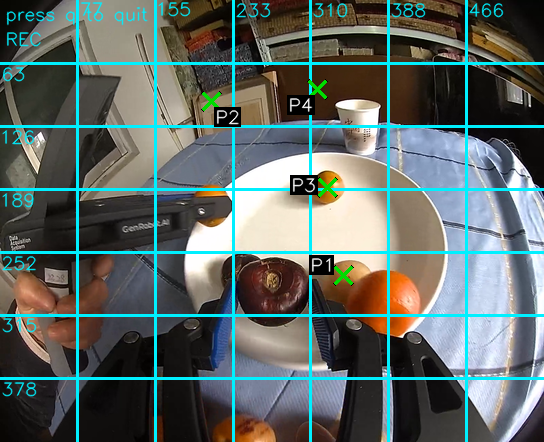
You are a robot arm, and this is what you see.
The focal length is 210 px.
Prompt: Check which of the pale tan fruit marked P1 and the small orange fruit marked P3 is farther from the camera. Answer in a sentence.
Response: Measured from the camera, the farther of the pale tan fruit marked P1 and the small orange fruit marked P3 is the small orange fruit.

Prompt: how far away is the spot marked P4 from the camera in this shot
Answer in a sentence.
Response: The distance from the camera to the spot marked P4 is 0.934 meters.

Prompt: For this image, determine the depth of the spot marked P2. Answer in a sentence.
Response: The range from the camera to the spot marked P2 is 1.172 meters.

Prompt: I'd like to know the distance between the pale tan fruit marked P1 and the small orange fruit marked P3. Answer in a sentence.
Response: The actual distance between the pale tan fruit marked P1 and the small orange fruit marked P3 is close to 0.112 meters.

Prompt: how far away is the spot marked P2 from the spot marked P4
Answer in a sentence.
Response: The real-world distance between the spot marked P4 and the spot marked P2 is approximately 0.704 meters.

